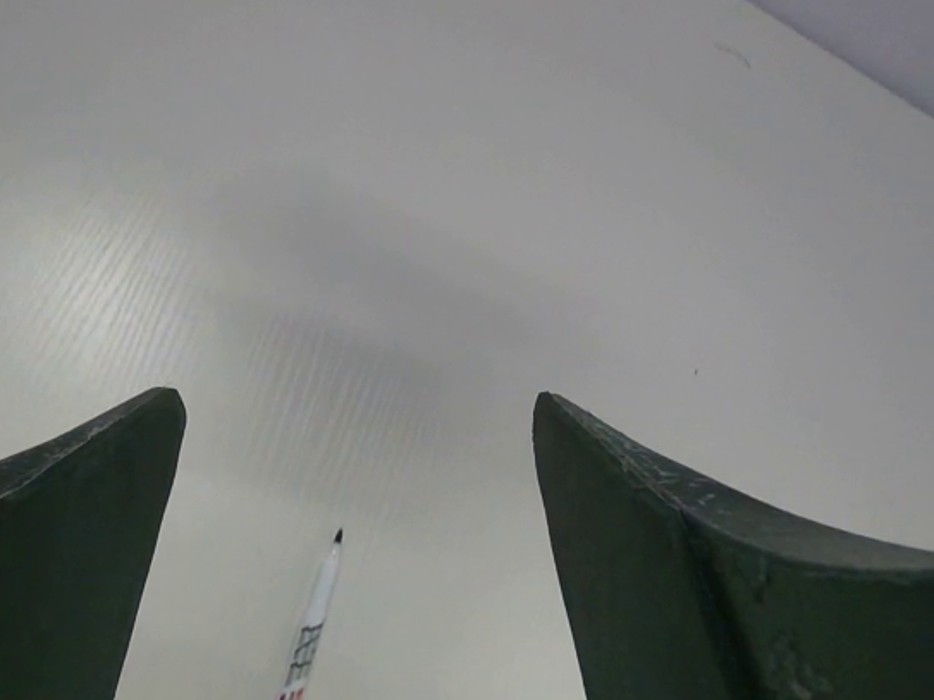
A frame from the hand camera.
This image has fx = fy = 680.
Estimate the left/right move needed to align the gripper with the white pen @ (308, 635). Measure in m.
Answer:
Left by 0.033 m
